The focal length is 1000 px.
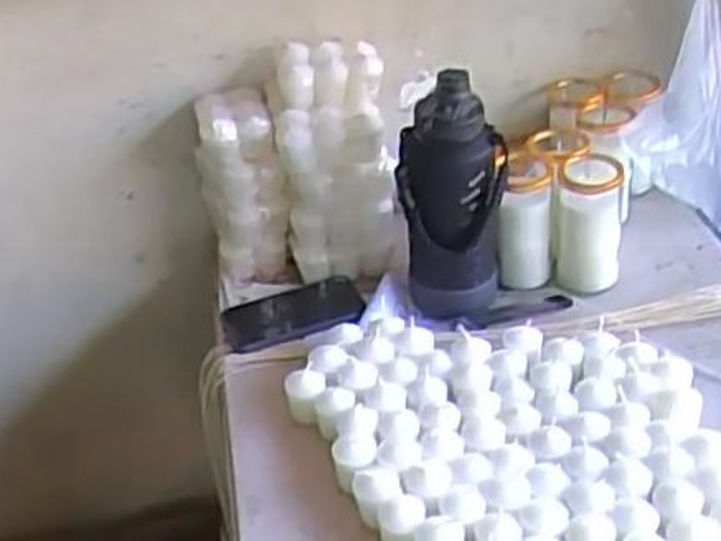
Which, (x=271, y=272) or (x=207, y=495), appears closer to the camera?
(x=271, y=272)

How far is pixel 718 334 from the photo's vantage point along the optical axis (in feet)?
3.517

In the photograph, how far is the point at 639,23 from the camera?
1304 mm

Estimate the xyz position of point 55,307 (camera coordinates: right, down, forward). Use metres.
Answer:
(-0.408, 0.050, 1.348)

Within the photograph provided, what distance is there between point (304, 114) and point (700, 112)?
1.565 ft

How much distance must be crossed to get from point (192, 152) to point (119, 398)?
0.395 meters

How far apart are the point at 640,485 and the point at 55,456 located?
3.035 ft

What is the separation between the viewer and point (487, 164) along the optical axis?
40.91 inches

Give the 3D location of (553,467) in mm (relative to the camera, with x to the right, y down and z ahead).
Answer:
(168, 172, 864)

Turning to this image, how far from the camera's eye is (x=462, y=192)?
40.60 inches

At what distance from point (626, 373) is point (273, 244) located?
0.454 m

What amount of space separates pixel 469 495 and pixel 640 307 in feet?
1.220

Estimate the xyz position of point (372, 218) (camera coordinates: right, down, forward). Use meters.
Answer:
(0.013, -0.059, 1.142)

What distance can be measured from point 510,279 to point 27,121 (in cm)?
60.1

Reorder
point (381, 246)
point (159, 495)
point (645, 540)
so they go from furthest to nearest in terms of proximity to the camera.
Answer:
1. point (159, 495)
2. point (381, 246)
3. point (645, 540)

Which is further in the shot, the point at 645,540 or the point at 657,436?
the point at 657,436

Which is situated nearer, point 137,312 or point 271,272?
point 271,272

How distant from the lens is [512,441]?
898mm

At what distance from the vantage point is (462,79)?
1044 millimetres

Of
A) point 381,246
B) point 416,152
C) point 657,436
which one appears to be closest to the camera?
point 657,436

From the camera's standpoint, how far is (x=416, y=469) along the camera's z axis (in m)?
0.870

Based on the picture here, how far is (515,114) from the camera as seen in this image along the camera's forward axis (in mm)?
1329

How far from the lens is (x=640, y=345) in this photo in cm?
99.1
